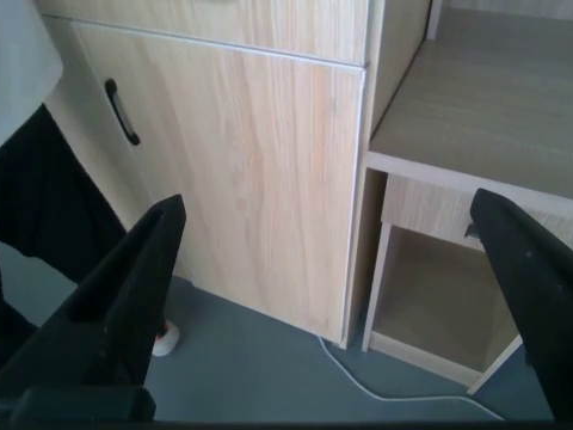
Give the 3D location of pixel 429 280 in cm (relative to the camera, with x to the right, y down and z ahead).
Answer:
(37.1, 17.1, 100.2)

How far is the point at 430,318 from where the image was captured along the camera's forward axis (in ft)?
3.09

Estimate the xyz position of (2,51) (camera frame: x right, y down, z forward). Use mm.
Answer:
(-331, -191, 461)

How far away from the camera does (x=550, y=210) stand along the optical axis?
450 mm

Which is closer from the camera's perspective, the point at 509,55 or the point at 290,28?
the point at 290,28

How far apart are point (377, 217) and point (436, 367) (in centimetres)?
48.5

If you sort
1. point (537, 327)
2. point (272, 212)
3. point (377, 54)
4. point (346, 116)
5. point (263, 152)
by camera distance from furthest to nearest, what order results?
point (272, 212), point (263, 152), point (346, 116), point (377, 54), point (537, 327)

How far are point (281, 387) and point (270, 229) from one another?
0.46 meters

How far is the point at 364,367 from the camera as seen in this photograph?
0.98 meters

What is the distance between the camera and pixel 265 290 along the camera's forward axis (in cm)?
91.1

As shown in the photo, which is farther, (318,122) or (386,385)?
(386,385)

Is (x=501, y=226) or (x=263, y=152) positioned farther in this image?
(x=263, y=152)

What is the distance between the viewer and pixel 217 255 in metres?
0.88

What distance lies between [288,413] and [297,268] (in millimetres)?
395

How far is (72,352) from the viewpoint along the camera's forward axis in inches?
2.91

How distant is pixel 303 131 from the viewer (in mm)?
531

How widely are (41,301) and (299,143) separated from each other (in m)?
0.97

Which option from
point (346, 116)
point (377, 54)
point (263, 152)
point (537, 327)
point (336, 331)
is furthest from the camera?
point (336, 331)

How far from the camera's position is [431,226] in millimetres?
567

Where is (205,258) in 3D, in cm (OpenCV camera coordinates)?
(-18.8, 10.5, 91.8)

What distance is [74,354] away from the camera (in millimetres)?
74

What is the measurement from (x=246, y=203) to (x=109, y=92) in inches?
11.03

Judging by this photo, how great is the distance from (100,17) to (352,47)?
1.157 feet
